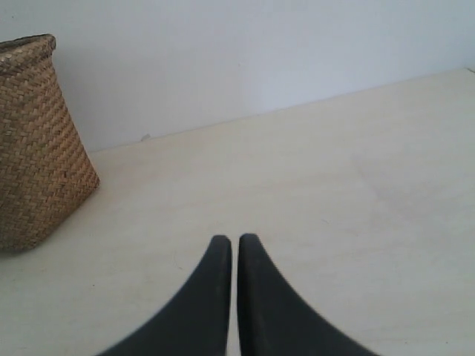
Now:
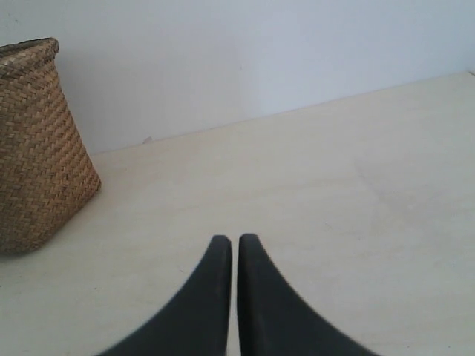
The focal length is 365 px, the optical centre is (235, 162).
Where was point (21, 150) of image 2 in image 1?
[18, 147]
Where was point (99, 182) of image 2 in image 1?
[97, 179]
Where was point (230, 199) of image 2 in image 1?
[228, 197]
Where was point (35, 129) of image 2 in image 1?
[33, 126]
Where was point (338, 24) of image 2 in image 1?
[337, 20]
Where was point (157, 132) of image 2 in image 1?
[155, 129]
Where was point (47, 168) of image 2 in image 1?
[45, 166]
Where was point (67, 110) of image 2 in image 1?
[65, 107]
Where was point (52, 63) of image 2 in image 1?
[49, 60]
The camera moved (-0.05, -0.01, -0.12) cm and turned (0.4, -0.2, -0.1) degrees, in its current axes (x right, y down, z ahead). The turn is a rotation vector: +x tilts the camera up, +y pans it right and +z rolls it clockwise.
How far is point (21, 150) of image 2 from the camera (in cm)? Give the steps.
In image 1: (18, 147)
Lens distortion: small
With the camera's turn undone = (18, 147) rotated by (-0.4, 0.2, 0.1) degrees = (20, 149)
Disparity in x = 20 - 21 = -1 px, too small to triangulate
Depth ≈ 45.2 cm
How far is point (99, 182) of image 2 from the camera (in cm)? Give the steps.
In image 1: (97, 179)
Lens distortion: small
With the camera's turn undone = (97, 179) rotated by (-0.4, 0.2, 0.1) degrees = (98, 181)
Disparity in x = 98 - 99 = -1 px, too small to triangulate
Depth ≈ 59.7 cm
